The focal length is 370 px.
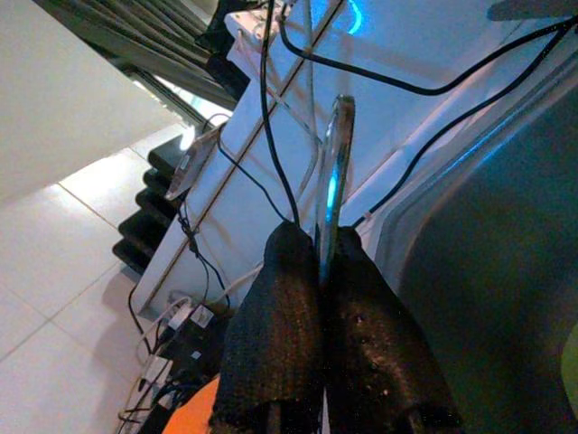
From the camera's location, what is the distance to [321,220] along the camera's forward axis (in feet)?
0.25

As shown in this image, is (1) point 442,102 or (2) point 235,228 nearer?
(1) point 442,102

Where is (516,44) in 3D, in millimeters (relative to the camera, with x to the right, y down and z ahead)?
(208, -153, 329)

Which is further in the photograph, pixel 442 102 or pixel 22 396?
pixel 22 396

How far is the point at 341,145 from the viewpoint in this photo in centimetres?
7.1

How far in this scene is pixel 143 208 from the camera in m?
0.76

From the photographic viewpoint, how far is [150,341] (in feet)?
2.61

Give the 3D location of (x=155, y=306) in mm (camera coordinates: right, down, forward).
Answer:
(-324, 227, 861)

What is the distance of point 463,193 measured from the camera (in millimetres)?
338

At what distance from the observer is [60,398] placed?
0.68 meters

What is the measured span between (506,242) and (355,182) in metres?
0.22

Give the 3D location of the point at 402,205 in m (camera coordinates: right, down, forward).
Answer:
(0.127, -0.006, 0.410)

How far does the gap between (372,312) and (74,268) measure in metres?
0.94

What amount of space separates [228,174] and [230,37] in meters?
0.19

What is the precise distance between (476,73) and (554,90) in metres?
0.10

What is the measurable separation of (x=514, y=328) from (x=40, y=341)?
2.704 ft

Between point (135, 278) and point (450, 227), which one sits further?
point (135, 278)

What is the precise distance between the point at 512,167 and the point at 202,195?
441mm

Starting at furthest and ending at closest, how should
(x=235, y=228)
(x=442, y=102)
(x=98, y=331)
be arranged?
(x=98, y=331) → (x=235, y=228) → (x=442, y=102)

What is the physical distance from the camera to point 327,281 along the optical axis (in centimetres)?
7.5

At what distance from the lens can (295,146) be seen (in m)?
0.50

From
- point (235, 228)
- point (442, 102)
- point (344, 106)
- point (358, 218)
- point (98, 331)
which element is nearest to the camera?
point (344, 106)

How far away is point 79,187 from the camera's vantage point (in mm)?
968
